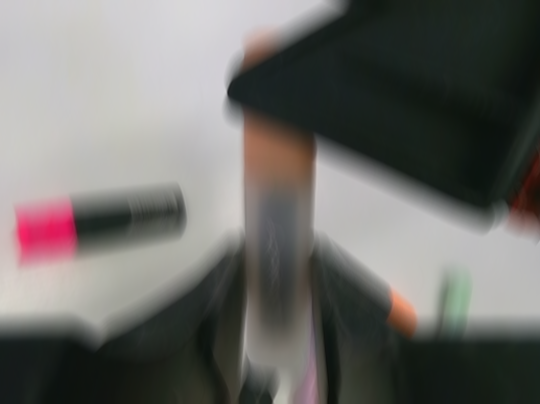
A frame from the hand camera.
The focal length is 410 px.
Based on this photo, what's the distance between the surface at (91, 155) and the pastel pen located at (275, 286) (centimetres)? about 21.3cm
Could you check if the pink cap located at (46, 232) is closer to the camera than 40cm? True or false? true
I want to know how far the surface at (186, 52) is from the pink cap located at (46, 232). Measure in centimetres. about 17.4cm
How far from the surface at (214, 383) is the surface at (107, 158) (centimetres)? about 25.0cm
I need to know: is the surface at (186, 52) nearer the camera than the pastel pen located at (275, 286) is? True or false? false
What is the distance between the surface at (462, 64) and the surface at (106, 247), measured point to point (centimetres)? about 26.0cm
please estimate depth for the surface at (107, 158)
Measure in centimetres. about 30.0cm
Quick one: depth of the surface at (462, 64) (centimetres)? about 9.3cm
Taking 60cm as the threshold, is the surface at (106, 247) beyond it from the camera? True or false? false
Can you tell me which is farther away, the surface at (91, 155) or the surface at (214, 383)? the surface at (91, 155)
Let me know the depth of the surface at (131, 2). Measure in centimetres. about 32.7cm
